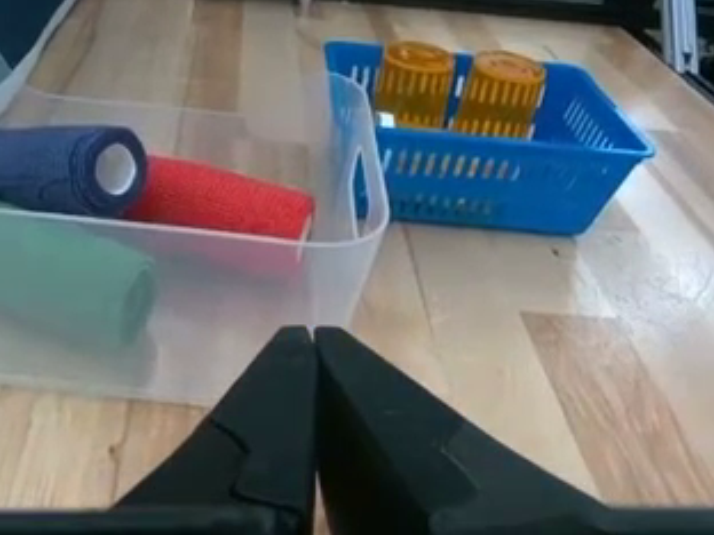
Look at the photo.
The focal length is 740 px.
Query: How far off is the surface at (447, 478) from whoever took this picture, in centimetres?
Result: around 6.5 centimetres
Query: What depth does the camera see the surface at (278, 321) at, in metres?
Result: around 0.239 metres
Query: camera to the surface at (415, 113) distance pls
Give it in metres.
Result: around 0.403 metres
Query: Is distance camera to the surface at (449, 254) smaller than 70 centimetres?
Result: yep
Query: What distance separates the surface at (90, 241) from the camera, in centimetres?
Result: around 21.3 centimetres
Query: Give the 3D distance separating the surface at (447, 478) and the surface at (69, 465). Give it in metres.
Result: around 0.206 metres
